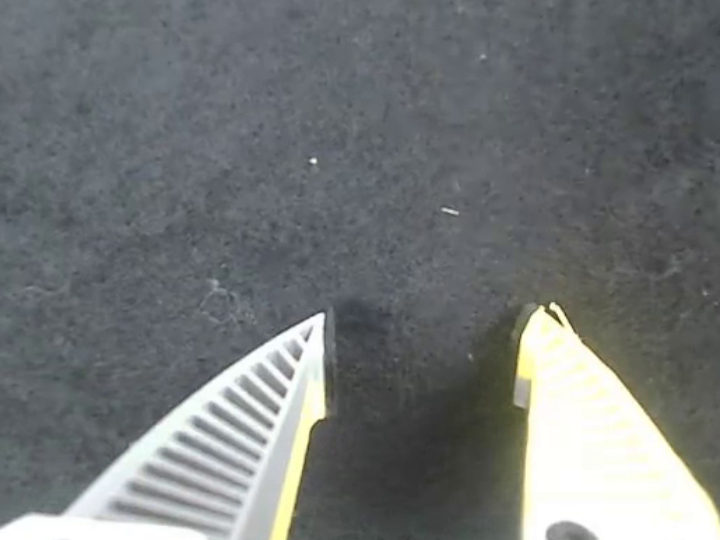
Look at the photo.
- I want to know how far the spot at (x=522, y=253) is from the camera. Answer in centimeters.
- Maybe 12.3 centimeters.
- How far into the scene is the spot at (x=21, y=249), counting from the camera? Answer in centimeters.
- The depth is 12.1 centimeters.
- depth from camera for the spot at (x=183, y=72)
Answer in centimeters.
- I'd estimate 11.0 centimeters.
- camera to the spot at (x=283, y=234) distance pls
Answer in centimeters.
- Its depth is about 12.1 centimeters.
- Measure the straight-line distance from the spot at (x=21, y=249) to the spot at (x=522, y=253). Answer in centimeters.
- Close to 9.5 centimeters.
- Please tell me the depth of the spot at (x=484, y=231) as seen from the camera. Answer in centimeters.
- Approximately 12.2 centimeters.
